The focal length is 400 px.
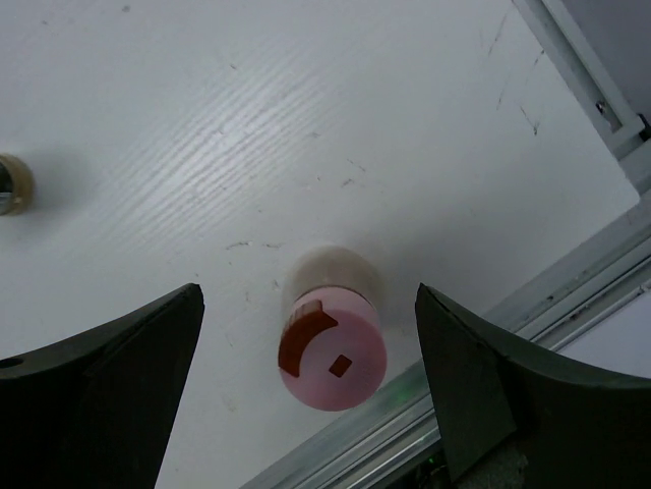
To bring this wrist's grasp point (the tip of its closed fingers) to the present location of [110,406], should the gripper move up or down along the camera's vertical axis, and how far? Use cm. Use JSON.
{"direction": "down", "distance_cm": 1.8}

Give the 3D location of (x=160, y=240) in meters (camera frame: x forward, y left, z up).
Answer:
(0.267, 0.111, 0.006)

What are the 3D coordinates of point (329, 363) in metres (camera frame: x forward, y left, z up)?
(0.169, -0.001, -0.048)

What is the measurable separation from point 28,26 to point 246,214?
0.177 meters

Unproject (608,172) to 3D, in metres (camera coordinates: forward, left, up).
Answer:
(0.259, -0.186, 0.051)

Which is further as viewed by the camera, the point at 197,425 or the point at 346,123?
the point at 197,425

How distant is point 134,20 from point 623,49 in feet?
1.018

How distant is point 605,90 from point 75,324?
390 millimetres

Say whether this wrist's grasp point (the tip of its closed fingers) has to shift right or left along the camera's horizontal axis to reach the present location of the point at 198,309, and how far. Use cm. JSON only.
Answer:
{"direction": "left", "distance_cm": 4.1}

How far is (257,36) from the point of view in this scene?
24.6 centimetres

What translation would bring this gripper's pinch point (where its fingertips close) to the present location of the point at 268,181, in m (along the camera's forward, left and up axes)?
(0.111, 0.031, 0.061)

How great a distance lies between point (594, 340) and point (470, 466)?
23.8 cm

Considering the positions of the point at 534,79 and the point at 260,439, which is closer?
the point at 534,79

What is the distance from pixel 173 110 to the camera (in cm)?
25.4

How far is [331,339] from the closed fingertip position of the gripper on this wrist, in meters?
0.028

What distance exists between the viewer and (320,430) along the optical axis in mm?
288

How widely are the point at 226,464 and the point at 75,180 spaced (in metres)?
0.226

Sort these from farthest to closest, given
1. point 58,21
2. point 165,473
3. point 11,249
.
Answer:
point 165,473
point 11,249
point 58,21

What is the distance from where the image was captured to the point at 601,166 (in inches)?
10.16

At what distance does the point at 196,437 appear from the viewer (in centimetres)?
28.9

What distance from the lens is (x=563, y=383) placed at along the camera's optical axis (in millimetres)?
61

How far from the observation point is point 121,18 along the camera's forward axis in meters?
0.245

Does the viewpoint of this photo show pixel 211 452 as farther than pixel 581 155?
Yes

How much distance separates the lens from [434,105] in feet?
0.826

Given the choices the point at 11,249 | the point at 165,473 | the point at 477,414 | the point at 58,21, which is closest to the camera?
the point at 477,414

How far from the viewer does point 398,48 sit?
0.247 m

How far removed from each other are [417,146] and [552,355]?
0.632ft
